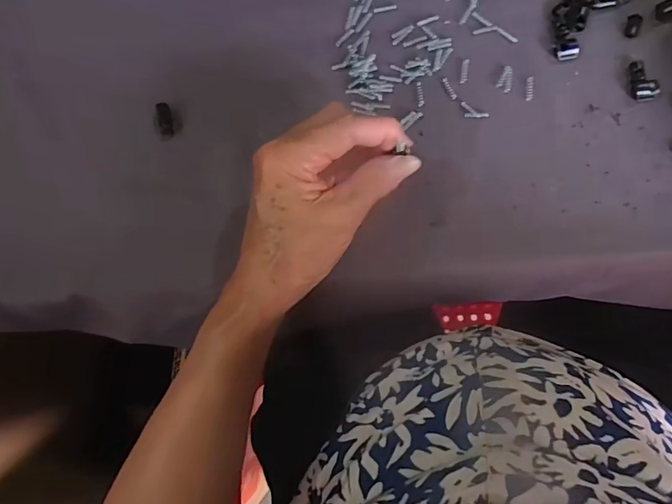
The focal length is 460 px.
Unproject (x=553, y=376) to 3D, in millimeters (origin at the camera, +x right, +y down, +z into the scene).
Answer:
(149, 85, 300)

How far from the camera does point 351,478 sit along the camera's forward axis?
0.294 m

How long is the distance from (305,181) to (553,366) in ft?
0.717

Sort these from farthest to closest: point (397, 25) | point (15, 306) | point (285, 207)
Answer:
point (15, 306) → point (397, 25) → point (285, 207)

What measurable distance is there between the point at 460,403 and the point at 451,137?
0.177 meters

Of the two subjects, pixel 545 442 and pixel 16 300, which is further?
pixel 16 300

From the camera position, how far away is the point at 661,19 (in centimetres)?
29.1

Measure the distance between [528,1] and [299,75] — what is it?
0.166m

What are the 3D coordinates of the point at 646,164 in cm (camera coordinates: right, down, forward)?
(20.5, -5.8, 28.5)

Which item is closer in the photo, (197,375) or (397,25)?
(197,375)

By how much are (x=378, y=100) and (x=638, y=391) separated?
28.9 centimetres

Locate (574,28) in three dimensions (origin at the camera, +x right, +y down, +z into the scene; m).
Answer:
(0.163, -0.153, 0.299)

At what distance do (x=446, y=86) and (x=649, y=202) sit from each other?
0.155m

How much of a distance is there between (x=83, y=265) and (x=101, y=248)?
0.64 inches

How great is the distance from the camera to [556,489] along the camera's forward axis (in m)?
0.227

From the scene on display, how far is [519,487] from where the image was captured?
0.753 ft

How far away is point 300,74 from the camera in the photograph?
12.70 inches

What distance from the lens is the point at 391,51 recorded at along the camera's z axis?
0.315 meters

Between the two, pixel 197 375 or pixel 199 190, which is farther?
pixel 199 190

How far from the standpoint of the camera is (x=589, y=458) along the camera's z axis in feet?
0.819

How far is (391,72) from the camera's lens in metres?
0.313

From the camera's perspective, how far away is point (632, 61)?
29.1cm

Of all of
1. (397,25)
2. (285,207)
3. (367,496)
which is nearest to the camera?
(285,207)
